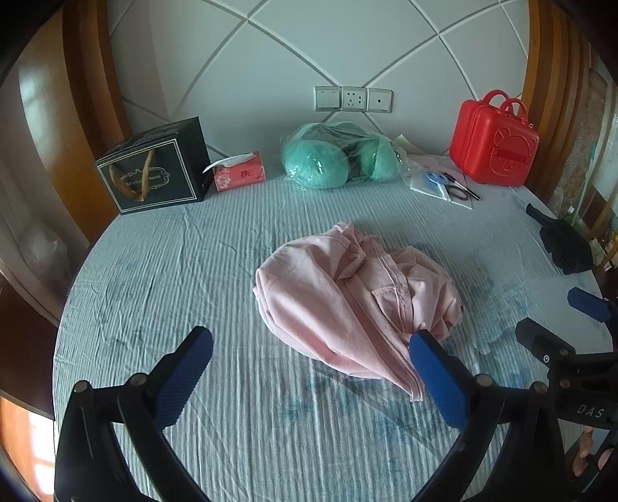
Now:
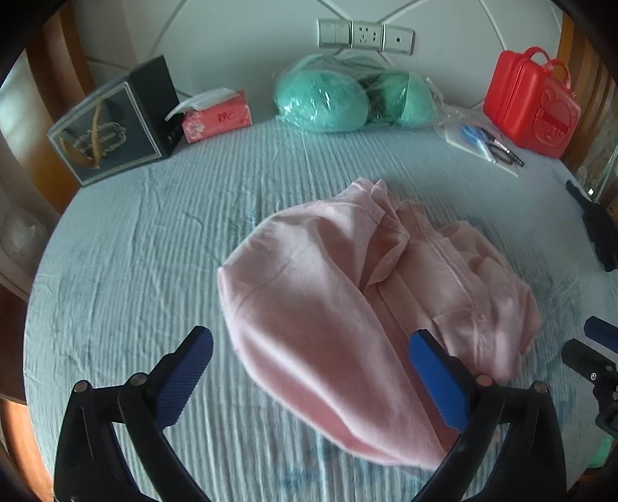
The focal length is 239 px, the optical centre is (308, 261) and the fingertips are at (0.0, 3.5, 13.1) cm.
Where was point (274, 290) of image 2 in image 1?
[288, 279]
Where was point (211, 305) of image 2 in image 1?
[244, 299]
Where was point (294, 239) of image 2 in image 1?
[298, 255]
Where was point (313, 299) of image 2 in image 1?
[309, 284]
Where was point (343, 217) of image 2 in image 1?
[324, 244]
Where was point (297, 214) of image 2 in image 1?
[299, 243]
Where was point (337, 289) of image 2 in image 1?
[322, 279]
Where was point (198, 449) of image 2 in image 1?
[228, 392]
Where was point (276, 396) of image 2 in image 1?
[289, 343]
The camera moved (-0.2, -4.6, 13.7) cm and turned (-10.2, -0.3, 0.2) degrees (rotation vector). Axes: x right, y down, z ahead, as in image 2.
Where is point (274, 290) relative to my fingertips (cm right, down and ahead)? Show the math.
Match in image 1: (288, 279)
Lens distortion: small
Without the rotation = (288, 279) rotated by (10.2, 0.3, -0.2) degrees = (289, 236)
Parallax in y = 236 - 290 = -54 px
Pixels from centre = 236 - 261 = -25 px
Depth = (focal length · move down - pixels from centre · move ahead) / parallax = (239 · (-4.6) - (-25) · 13.7) / (-54) = (-1099.4 - (-342.5)) / (-54) = -756.9 / (-54) = 14.0 cm
Right of the camera = (x - centre x) · depth / focal length = (274 - 308) · 14.0 / 239 = -2.0 cm
Down from the camera = (y - centre y) · depth / focal length = (290 - 261) · 14.0 / 239 = 1.7 cm
Offset = (right, down, depth) - fingertips = (-2.0, 1.7, 14.0) - (0.0, 3.5, 13.1) = (-2.0, -1.8, 0.9) cm
If I closed now, would that point be between the fingertips? maybe
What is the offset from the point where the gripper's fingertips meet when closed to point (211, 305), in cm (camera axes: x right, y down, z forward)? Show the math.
Match in image 1: (244, 299)
Lens distortion: small
Without the rotation = (244, 299) rotated by (10.2, 0.3, -0.2) degrees = (246, 256)
Parallax in y = 256 - 305 = -49 px
Pixels from centre = 256 - 261 = -5 px
Depth = (focal length · move down - pixels from centre · move ahead) / parallax = (239 · (-4.6) - (-5) · 13.7) / (-49) = (-1099.4 - (-68.5)) / (-49) = -1030.9 / (-49) = 21.0 cm
Right of the camera ≈ -9.1 cm
Down from the camera ≈ 4.2 cm
Offset = (right, down, depth) - fingertips = (-9.1, 4.2, 21.0) - (0.0, 3.5, 13.1) = (-9.1, 0.7, 7.9) cm
If I closed now, would that point be between the fingertips? no
